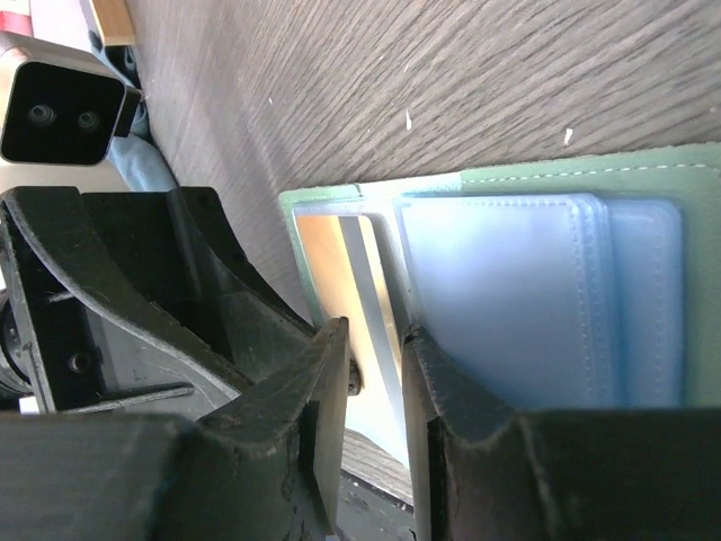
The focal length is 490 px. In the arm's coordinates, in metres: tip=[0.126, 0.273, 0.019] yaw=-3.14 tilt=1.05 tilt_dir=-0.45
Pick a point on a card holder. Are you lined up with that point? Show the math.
Card holder: at (508, 254)
Spot straight below the gripper: (387, 331)
Offset right in the picture ~ 0.043 m
Offset up in the picture ~ 0.043 m
Picture right, in the arm's axes = (cos(yaw), sin(yaw)) = (cos(-3.14), sin(-3.14)) = (-1.000, -0.002)
Picture up, in the arm's axes = (-sin(yaw), cos(yaw)) = (0.002, -1.000)
Move = offset right * picture right + offset up * picture up = 0.043 * (-1.000, -0.002) + 0.043 * (0.002, -1.000) = (-0.043, -0.043) m
Goal = tip + move = (0.126, 0.273) + (-0.043, -0.043) = (0.083, 0.230) m
Distance to move = sqrt((-0.043)**2 + (-0.043)**2) = 0.061 m
Lined up (within 0.02 m)? 0.061 >= 0.02, so no
